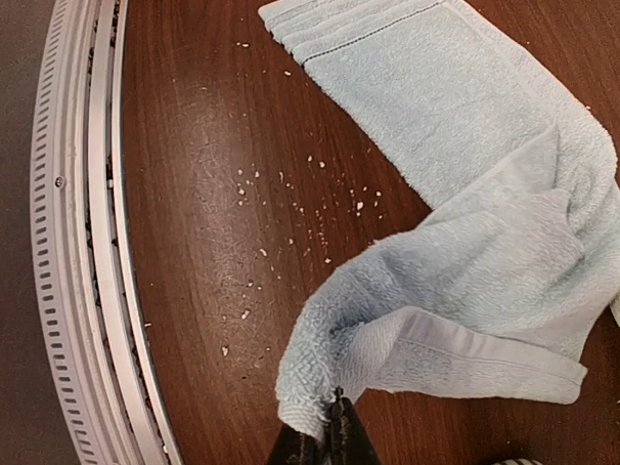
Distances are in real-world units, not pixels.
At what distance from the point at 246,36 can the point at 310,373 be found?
0.915ft

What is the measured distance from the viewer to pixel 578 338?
194 mm

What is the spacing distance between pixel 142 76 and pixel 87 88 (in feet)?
0.24

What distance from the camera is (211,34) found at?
0.27 m

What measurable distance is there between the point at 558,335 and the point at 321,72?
264mm

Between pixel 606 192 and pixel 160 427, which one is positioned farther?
pixel 160 427

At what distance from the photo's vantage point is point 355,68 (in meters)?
0.25

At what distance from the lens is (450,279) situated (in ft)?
0.70

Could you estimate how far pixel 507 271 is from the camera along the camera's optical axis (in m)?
0.21

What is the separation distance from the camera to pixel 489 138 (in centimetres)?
23.1

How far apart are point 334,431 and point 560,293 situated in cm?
20.5

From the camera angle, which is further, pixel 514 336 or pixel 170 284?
pixel 170 284

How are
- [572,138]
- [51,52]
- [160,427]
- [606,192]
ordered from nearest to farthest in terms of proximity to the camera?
1. [606,192]
2. [572,138]
3. [160,427]
4. [51,52]

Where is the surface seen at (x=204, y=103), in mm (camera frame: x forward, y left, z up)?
(263, 87, 105)

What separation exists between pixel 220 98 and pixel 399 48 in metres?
0.15

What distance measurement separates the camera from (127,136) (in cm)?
27.0

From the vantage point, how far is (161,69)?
0.27 metres

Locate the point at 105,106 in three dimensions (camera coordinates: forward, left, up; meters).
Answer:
(0.278, 0.196, 0.120)

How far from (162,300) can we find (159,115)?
155mm

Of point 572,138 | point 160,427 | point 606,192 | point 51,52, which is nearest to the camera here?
point 606,192

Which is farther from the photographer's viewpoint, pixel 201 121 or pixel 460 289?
pixel 201 121

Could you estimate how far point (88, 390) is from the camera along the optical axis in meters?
0.25

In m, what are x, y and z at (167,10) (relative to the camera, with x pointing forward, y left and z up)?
(0.282, 0.146, 0.223)
